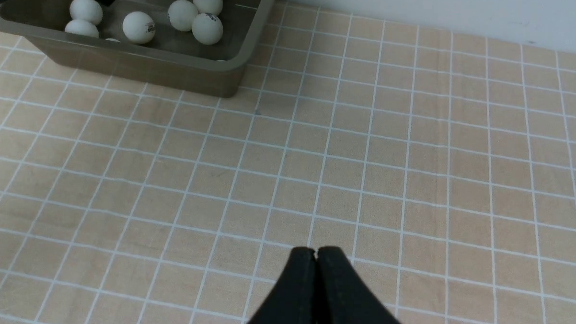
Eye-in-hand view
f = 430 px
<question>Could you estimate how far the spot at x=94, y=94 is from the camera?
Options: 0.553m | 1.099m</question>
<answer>0.553m</answer>
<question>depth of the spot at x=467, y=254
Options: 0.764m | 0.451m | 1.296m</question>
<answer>0.451m</answer>
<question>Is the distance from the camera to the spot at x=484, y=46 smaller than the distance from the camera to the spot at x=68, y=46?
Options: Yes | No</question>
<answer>No</answer>
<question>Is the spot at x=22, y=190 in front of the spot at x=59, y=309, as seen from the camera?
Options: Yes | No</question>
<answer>No</answer>
